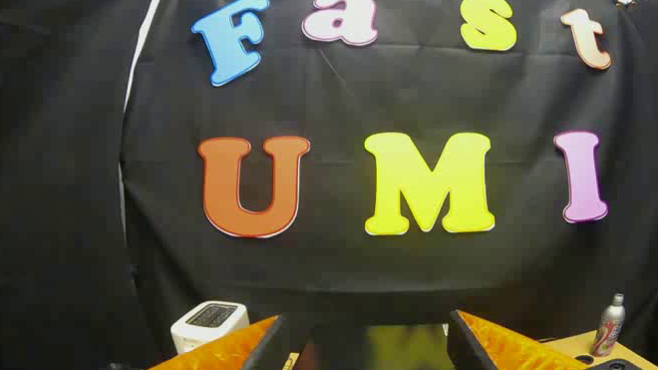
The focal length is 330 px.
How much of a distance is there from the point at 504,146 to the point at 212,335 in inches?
33.14

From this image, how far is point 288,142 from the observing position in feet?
2.71

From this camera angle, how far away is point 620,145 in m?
0.65

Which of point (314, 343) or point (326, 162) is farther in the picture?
point (326, 162)

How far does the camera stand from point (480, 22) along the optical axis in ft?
2.56

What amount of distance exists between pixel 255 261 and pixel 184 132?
1.495 ft

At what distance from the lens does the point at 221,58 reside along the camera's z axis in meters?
0.87

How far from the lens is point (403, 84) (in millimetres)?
803

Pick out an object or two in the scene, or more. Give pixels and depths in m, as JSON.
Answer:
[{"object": "white toaster", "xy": [208, 323], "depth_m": 0.534}, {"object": "slim can", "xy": [610, 326], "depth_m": 0.399}]

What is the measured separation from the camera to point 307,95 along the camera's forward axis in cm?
83.2

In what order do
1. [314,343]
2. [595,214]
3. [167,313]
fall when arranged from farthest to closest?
[167,313] > [595,214] > [314,343]

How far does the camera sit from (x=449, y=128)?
0.78 m

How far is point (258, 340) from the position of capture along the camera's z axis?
0.385 ft

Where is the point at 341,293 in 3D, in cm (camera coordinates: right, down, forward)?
(2.4, 30.5, 74.7)

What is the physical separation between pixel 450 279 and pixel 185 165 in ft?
2.56

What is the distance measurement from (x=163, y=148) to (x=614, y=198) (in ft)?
4.31

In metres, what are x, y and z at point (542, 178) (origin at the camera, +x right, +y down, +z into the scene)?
(0.557, -0.021, 0.700)

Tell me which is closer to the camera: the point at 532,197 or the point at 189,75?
the point at 532,197
